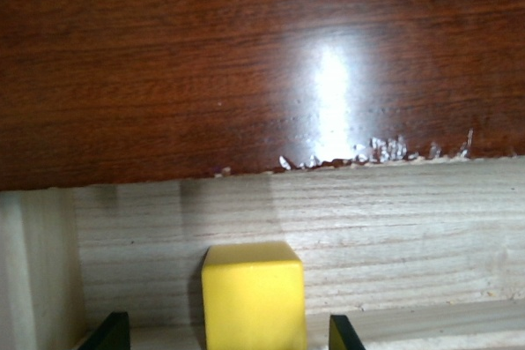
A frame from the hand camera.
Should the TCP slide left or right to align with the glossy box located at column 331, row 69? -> right
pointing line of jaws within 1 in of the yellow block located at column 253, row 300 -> Yes.
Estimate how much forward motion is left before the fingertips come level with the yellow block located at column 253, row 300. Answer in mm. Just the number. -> 6
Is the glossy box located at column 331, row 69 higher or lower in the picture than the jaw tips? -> Higher.
